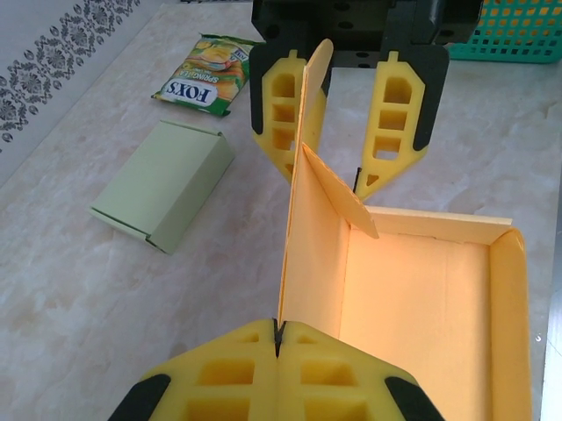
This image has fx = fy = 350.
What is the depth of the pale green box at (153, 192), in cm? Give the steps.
True size ~ 15.0 cm
Endpoints: (128, 233), (196, 128)
Size in pixels = sqrt((196 - 128)**2 + (233 - 128)**2) = 125 px
Depth = focal length * true size / size in pixels = 350 * 15.0 / 125 = 42.0 cm
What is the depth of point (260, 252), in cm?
36.1
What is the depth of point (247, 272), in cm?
35.3
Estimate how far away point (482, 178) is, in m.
0.340
